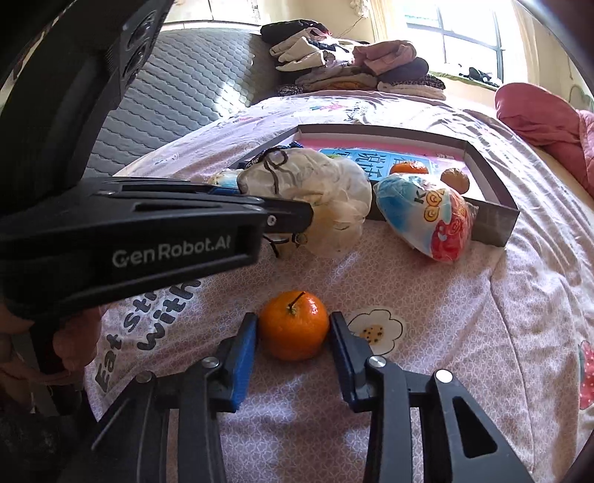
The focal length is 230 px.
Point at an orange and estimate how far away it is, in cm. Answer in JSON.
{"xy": [293, 324], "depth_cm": 10.6}
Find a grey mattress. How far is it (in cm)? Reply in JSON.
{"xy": [201, 76], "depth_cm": 69.9}
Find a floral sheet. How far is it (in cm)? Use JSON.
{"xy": [473, 334], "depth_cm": 9.8}
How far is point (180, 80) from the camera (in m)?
0.624
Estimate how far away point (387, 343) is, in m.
0.111
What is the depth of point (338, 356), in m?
0.090
